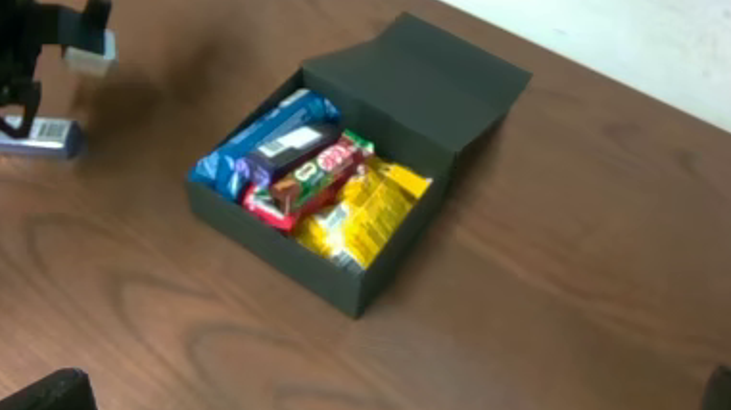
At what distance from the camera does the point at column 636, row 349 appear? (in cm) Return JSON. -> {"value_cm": 60.3}
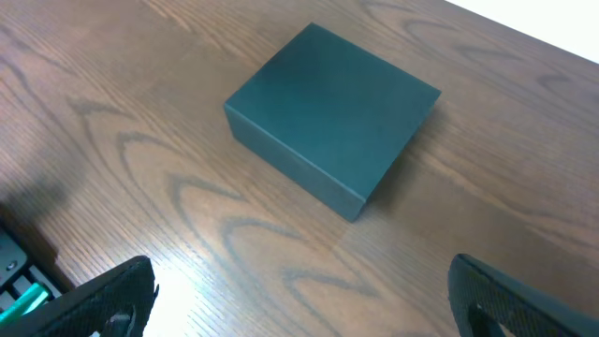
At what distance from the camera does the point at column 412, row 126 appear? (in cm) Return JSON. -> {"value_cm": 34.5}
